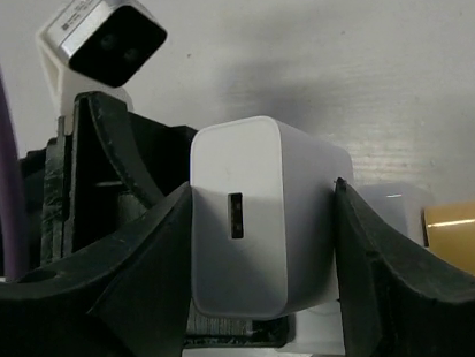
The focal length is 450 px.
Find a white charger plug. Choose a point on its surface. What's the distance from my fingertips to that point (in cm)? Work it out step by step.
Where the fingertips would meet: pixel (267, 195), depth ≈ 14.9 cm
White charger plug: pixel (262, 176), depth ≈ 13.1 cm
Ahead = object depth - fingertip depth = 13.1 - 14.9 = -1.8 cm
Right of the fingertips ≈ -0.1 cm
Down from the fingertips ≈ -0.8 cm
Straight-line distance = sqrt(ahead^2 + right^2 + down^2) = sqrt((-1.8)^2 + (-0.1)^2 + (-0.8)^2) = 2.0 cm
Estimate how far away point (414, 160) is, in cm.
25.9
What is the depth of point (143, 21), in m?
0.205
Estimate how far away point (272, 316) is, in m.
0.123
